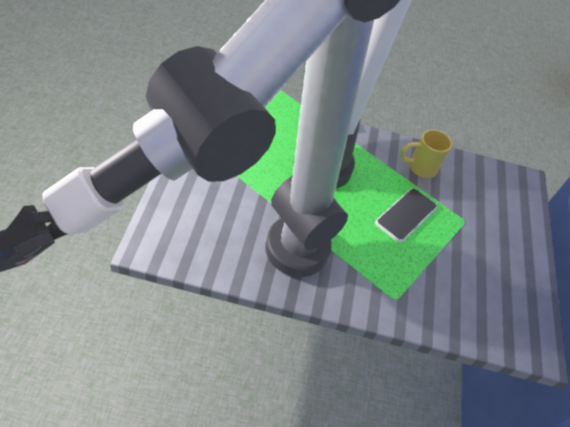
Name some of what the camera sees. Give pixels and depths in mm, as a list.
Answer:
- mug (427, 157): 1230 mm

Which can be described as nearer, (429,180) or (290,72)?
(290,72)

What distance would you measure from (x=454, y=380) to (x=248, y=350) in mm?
617

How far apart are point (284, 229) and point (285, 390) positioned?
2.412 feet

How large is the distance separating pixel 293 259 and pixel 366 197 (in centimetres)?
25.5

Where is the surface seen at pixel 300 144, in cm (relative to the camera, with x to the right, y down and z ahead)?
(2.3, -10.0, 83.5)

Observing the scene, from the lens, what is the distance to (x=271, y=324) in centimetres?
172.2

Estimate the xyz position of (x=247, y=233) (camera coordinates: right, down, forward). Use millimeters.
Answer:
(-73, 39, 1112)

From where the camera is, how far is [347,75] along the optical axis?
2.298 ft

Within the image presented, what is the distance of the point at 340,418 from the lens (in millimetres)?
1581

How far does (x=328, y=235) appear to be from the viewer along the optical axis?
3.279ft

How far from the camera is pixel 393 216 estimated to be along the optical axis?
1.18 meters

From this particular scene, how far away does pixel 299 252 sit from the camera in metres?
1.04

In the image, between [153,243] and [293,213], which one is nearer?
[293,213]

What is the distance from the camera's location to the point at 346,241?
1.14 meters

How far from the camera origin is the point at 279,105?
52.93 inches

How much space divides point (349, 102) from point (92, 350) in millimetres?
1170

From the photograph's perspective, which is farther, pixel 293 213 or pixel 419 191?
pixel 419 191
